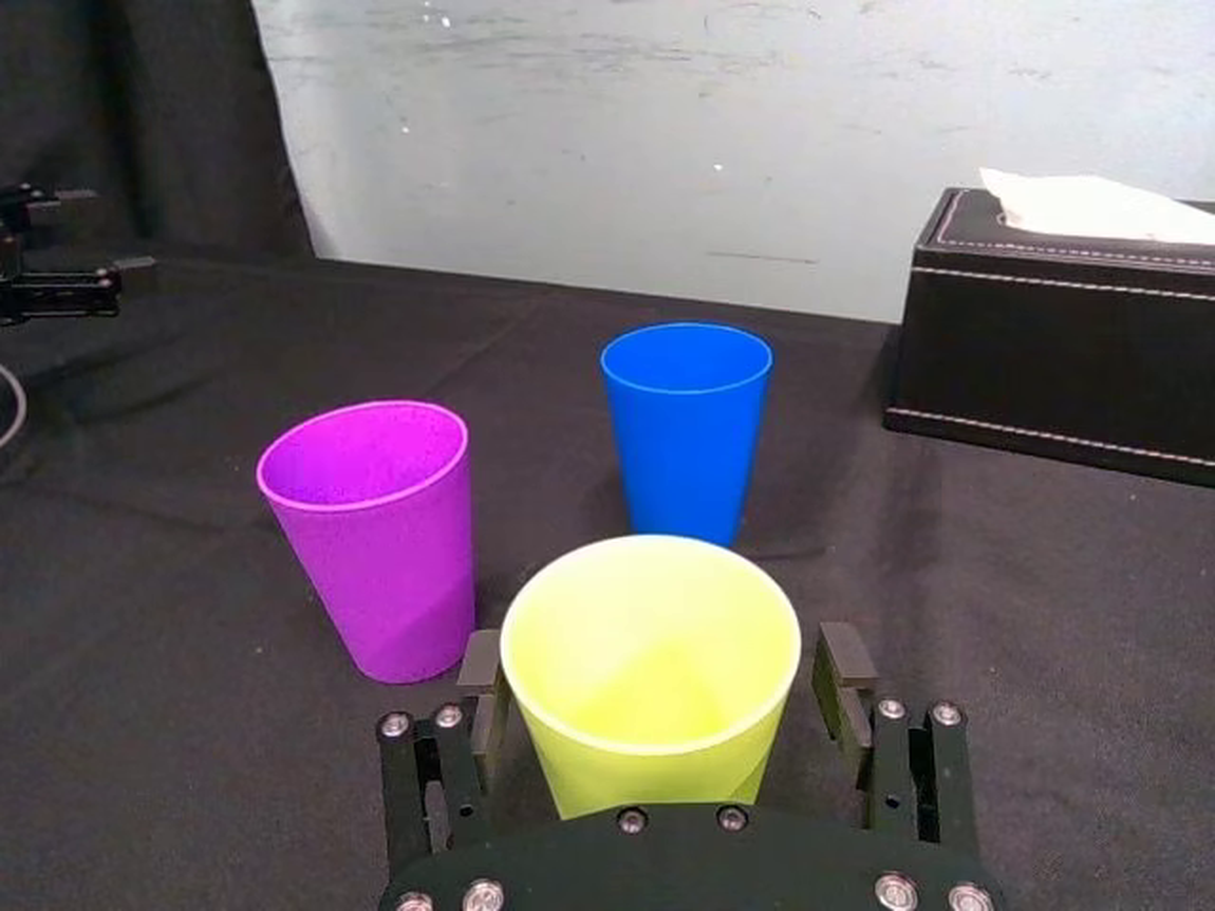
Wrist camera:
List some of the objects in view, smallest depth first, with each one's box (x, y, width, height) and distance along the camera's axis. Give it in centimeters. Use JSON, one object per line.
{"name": "purple cup", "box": [256, 400, 219, 283], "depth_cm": 22.0}
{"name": "blue cup", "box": [600, 323, 173, 222], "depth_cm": 25.3}
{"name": "black leather tissue box", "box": [885, 188, 330, 298], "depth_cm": 32.2}

